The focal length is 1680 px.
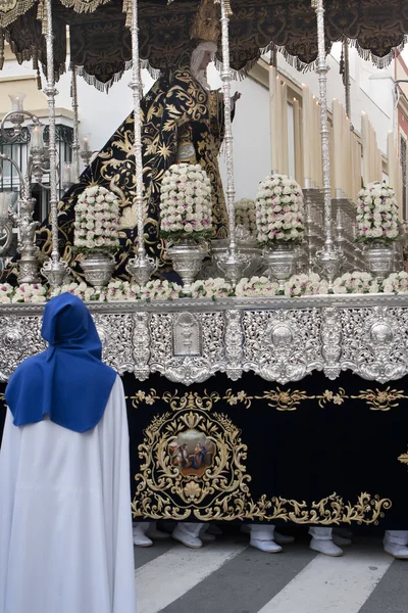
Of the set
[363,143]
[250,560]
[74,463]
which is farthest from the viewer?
[363,143]

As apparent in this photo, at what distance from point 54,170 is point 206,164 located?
211 centimetres

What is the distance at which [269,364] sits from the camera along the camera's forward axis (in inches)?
421

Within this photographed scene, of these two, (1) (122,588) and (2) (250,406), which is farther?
(2) (250,406)

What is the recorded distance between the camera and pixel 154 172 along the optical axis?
12687 mm

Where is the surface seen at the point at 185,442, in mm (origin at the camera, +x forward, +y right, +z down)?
(11046, -124, 898)

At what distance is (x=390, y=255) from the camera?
1113cm

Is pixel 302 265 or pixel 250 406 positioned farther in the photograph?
pixel 302 265

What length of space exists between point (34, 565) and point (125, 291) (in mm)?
4545

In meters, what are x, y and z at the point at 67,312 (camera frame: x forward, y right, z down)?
(6.84, -0.56, 0.02)

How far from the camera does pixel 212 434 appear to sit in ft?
36.0

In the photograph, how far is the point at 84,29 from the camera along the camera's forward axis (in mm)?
15969

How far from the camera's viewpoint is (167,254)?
11880 mm

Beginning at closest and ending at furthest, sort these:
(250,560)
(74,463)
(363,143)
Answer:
1. (74,463)
2. (250,560)
3. (363,143)

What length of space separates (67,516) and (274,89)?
5.39 meters

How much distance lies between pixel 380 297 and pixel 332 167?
186 inches

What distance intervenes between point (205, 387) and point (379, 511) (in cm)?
140

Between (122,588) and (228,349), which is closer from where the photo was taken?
(122,588)

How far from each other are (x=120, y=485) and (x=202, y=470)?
12.7 feet

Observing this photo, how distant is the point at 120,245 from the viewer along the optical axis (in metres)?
12.5

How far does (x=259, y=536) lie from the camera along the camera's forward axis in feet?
35.6

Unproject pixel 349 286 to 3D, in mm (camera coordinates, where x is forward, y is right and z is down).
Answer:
(10659, 924, -127)

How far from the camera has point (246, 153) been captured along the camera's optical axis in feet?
74.8
